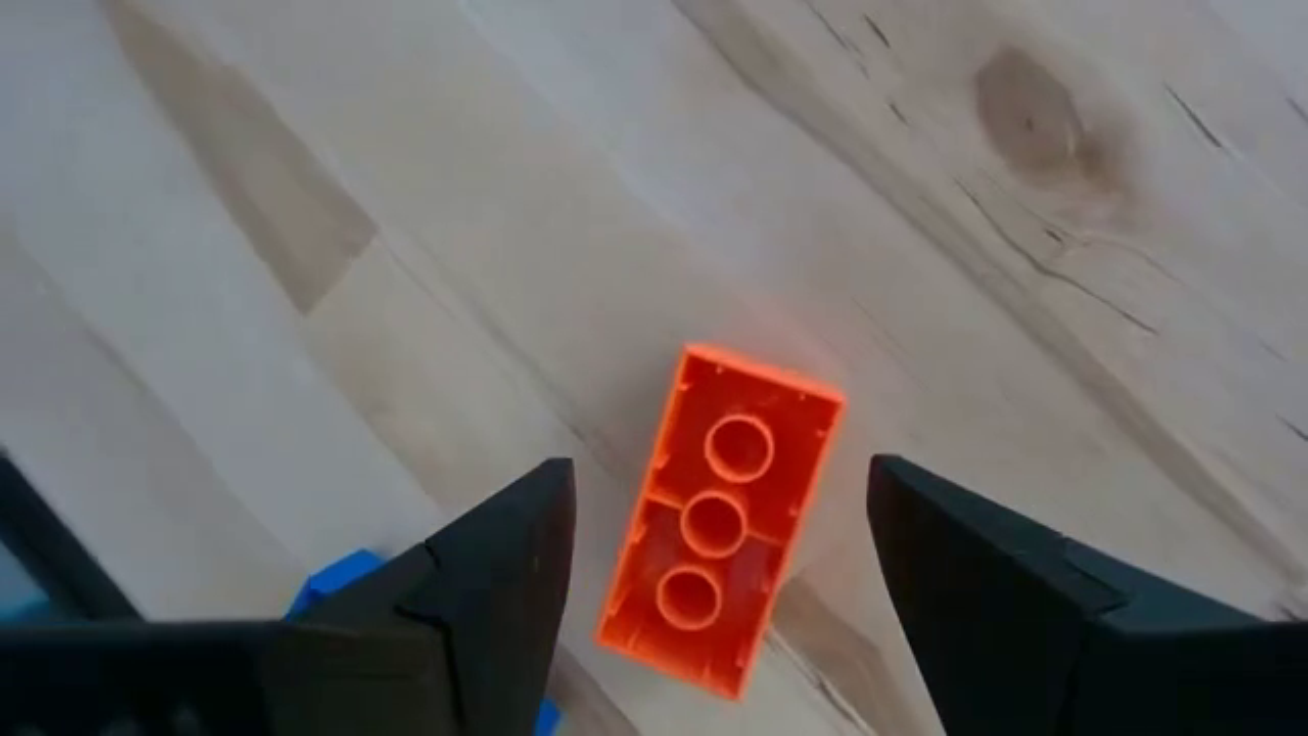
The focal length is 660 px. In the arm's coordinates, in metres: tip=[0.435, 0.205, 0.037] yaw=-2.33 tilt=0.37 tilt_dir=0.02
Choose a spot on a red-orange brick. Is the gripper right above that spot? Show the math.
Red-orange brick: at (720, 514)
Where the gripper would land: (746, 460)
Gap right in the image ≈ -0.005 m
Gap up in the image ≈ -0.012 m
Image right, in the arm's axes = (cos(yaw), sin(yaw)) = (cos(-2.33), sin(-2.33)) = (-0.688, -0.725)
Image up, in the arm's axes = (-sin(yaw), cos(yaw)) = (0.725, -0.688)
Move = gap right · image right + gap up · image up = -0.005 · (-0.688, -0.725) + (-0.012) · (0.725, -0.688) = (-0.005, 0.012) m
New position = tip + move = (0.435, 0.205) + (-0.005, 0.012) = (0.430, 0.217) m
Distance to move = √((-0.005)² + 0.012²) = 0.013 m
Lined up (within 0.02 m)? 0.013 < 0.02, so yes
